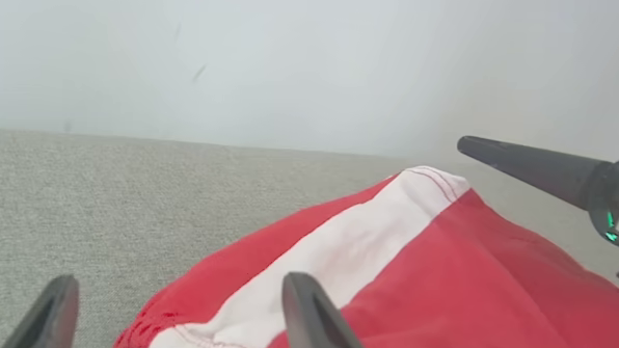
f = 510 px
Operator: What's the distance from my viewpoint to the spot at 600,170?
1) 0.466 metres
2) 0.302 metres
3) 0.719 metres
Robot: 2
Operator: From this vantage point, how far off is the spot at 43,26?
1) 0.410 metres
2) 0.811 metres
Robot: 1
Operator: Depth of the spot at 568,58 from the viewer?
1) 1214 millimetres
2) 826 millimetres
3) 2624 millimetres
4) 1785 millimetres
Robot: 2
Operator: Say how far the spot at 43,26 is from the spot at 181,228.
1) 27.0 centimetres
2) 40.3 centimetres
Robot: 1
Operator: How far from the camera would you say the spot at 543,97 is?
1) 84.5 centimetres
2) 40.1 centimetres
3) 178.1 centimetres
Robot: 1
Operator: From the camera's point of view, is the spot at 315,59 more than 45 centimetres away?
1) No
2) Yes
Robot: 2
